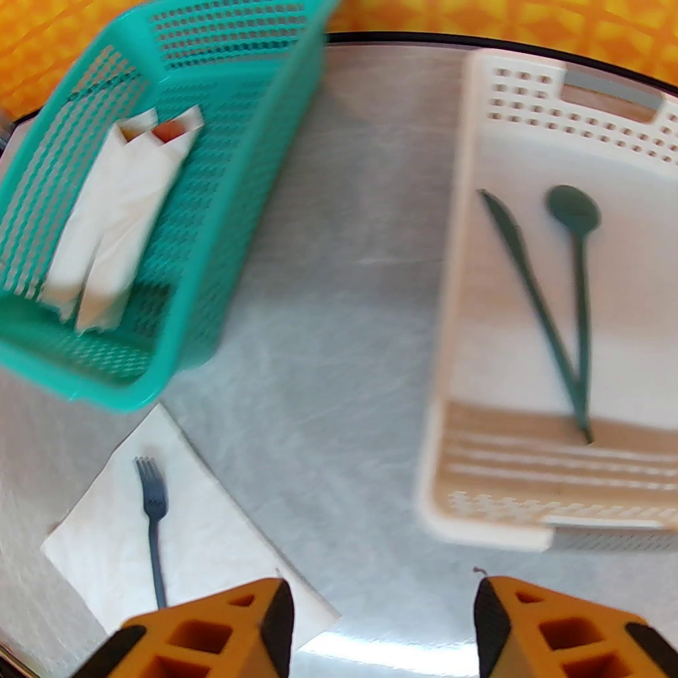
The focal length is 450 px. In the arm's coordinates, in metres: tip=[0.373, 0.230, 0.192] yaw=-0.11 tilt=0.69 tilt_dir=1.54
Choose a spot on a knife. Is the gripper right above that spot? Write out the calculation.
Knife: pixel (535, 294)
Going straight down, the gripper lands at: (400, 503)
Offset right in the image ≈ 0.093 m
Offset up in the image ≈ 0.132 m
Image right, in the arm's axes = (cos(yaw), sin(yaw)) = (cos(-0.11), sin(-0.11)) = (0.994, -0.110)
Image up, in the arm's axes = (-sin(yaw), cos(yaw)) = (0.110, 0.994)
Move = offset right * image right + offset up * image up = 0.093 * (0.994, -0.110) + 0.132 * (0.110, 0.994) = (0.107, 0.121) m
Target = tip + move = (0.373, 0.230) + (0.107, 0.121) = (0.480, 0.351) m
Length of the move = sqrt(0.107^2 + 0.121^2) = 0.162 m
Lined up (within 0.02 m)? 0.162 >= 0.02, so no
